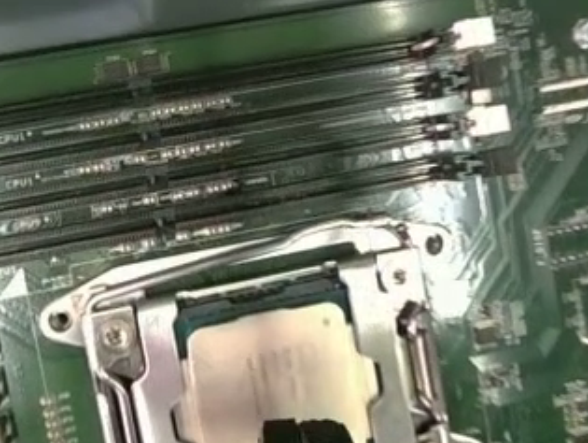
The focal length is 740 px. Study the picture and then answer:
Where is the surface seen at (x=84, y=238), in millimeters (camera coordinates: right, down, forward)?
(-49, 4, 174)

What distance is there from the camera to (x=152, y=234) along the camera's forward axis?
0.177 metres

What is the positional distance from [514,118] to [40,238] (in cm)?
12.3

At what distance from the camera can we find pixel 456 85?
0.179 m

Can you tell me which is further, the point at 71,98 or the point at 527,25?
the point at 527,25

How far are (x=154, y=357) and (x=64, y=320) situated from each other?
24mm

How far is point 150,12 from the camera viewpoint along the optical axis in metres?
0.158

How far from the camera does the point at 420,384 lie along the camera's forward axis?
0.188 m

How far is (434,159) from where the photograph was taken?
0.617 ft

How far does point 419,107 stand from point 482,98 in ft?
0.056

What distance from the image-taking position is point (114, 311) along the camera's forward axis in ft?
0.565

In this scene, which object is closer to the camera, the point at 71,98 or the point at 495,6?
the point at 71,98

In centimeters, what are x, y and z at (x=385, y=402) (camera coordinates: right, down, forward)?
(2.2, 4.4, 18.6)

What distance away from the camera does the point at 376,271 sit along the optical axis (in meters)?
0.183

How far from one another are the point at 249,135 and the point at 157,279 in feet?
0.134

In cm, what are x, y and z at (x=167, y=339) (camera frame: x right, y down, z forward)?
(-3.0, 2.7, 17.4)

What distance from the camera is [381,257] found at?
184 mm

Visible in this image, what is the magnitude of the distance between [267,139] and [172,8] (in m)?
0.040

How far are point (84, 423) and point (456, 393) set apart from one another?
0.308ft

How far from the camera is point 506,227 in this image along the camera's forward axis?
0.196 metres
